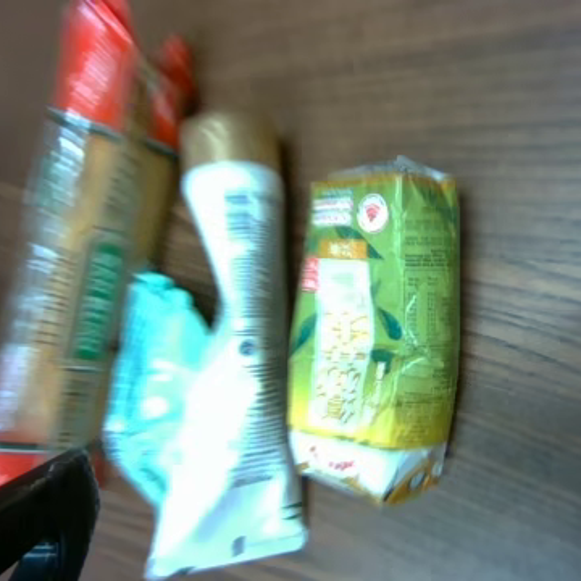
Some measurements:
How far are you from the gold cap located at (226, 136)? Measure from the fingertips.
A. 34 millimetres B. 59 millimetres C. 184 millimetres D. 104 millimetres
C. 184 millimetres
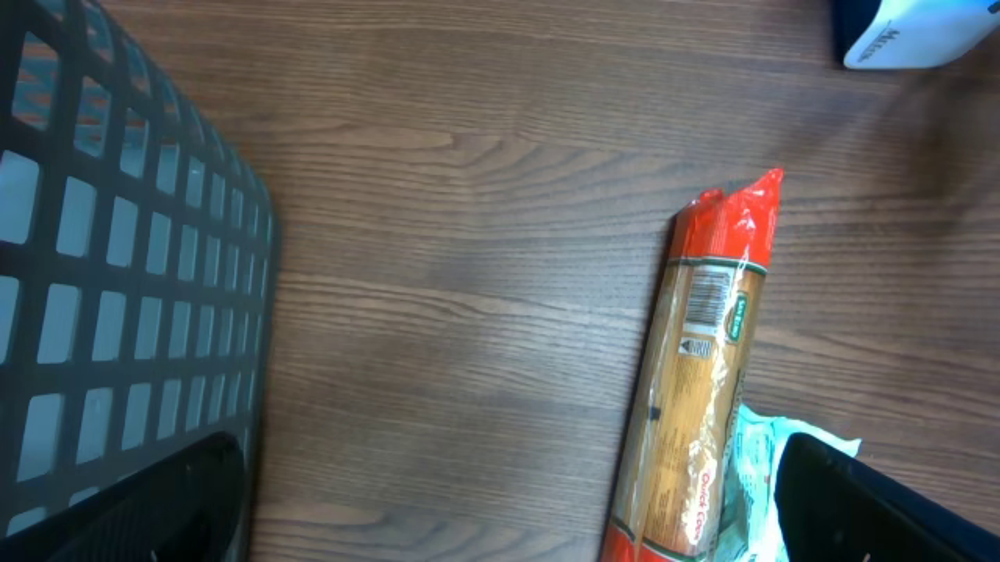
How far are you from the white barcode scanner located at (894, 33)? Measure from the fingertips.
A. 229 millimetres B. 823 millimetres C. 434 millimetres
C. 434 millimetres
